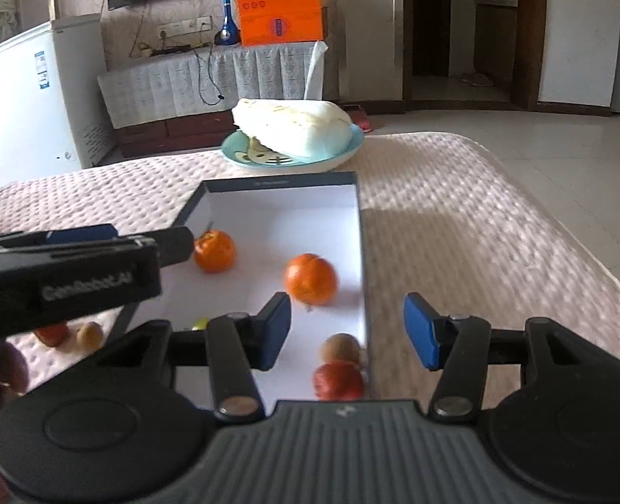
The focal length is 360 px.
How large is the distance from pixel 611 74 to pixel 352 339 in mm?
3185

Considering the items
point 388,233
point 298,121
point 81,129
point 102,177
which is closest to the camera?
point 388,233

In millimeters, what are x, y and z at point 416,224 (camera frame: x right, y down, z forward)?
(111, -28, 371)

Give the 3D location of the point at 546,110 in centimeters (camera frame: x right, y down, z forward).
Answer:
(172.3, -100.4, 212.6)

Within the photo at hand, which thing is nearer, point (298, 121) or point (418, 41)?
point (298, 121)

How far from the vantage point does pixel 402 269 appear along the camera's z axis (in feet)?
1.04

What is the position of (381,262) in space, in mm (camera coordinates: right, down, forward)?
(64, 10, 328)

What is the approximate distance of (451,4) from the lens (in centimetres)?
262.5

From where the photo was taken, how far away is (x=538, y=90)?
2.03 meters

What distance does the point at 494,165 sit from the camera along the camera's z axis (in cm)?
46.8

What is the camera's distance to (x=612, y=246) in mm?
1025

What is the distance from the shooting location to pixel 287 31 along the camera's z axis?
1511 mm

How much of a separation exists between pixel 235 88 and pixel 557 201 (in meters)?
1.60

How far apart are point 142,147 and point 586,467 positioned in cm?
215.1

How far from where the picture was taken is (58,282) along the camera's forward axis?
3.82 inches

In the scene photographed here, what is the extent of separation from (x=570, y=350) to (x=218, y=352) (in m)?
0.08

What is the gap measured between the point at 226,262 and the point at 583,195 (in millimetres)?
1644

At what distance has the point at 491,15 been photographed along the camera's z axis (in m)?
2.42

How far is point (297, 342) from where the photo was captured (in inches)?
10.34

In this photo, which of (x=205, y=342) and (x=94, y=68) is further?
(x=94, y=68)

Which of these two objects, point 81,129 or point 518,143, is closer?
point 81,129

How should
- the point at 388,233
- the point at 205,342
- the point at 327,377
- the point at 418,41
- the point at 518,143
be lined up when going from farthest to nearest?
the point at 418,41 > the point at 518,143 > the point at 388,233 > the point at 327,377 > the point at 205,342

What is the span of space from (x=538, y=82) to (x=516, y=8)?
69.2 centimetres
